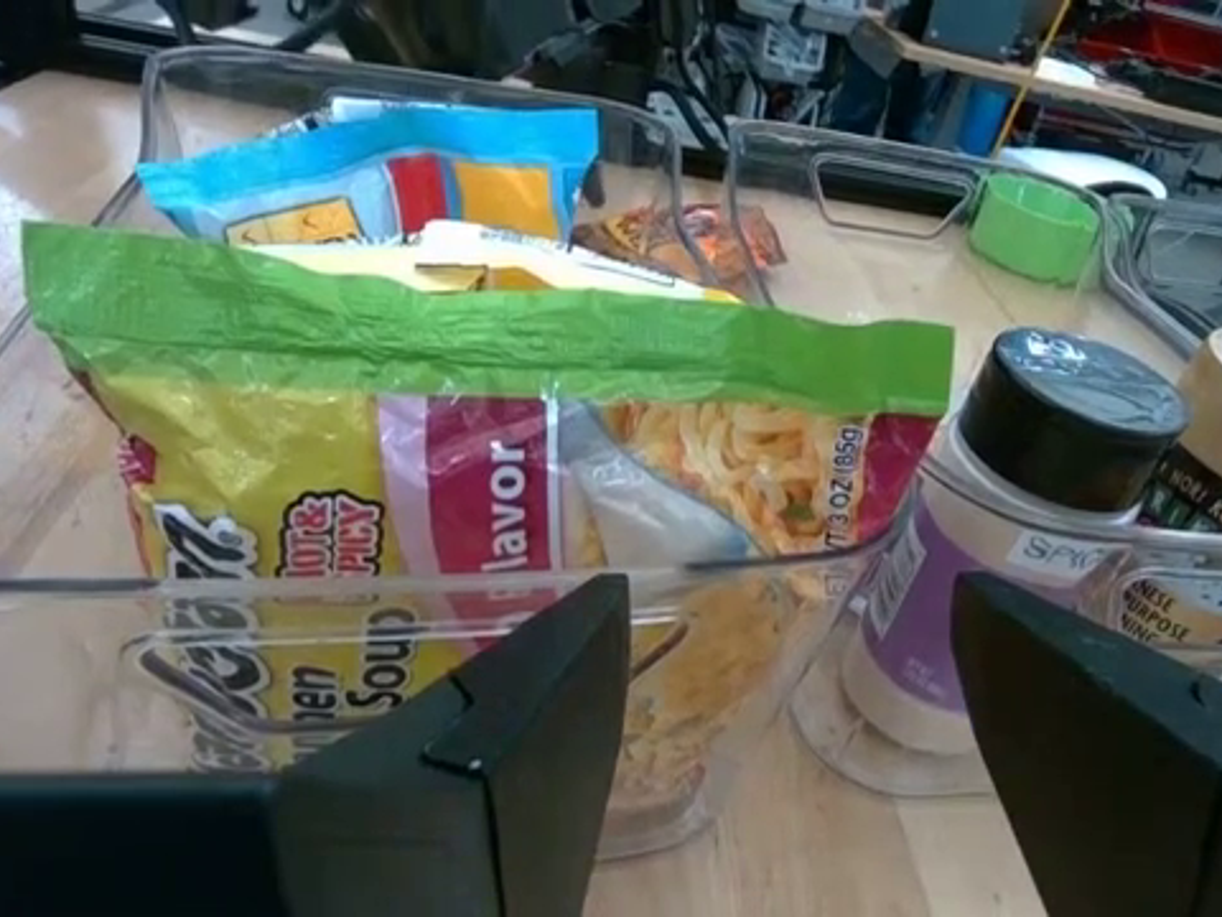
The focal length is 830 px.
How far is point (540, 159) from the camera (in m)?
0.228
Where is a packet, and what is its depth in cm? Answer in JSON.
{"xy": [352, 179], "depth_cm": 23.2}
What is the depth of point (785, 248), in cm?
53.2
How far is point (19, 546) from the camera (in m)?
0.229
